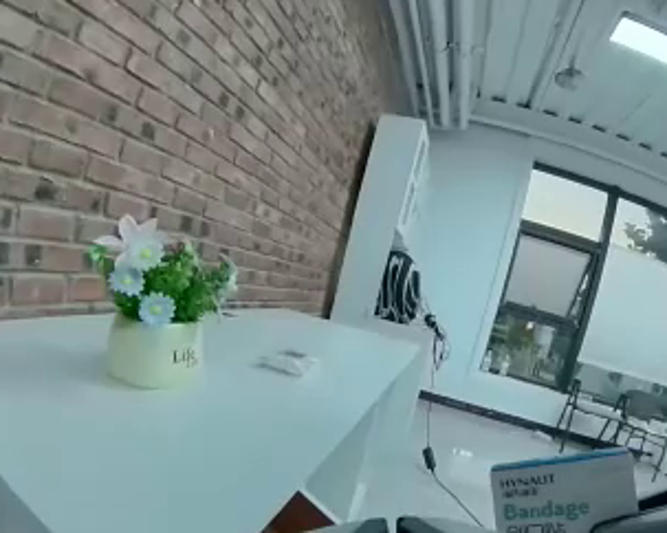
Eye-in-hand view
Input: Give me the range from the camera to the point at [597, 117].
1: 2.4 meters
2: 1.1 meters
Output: 1
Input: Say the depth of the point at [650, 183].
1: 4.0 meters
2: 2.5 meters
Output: 2
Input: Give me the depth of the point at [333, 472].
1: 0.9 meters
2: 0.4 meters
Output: 1
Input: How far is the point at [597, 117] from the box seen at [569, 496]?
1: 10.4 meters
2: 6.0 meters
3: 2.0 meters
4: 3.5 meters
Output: 4
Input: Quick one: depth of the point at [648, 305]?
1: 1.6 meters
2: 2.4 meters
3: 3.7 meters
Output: 2
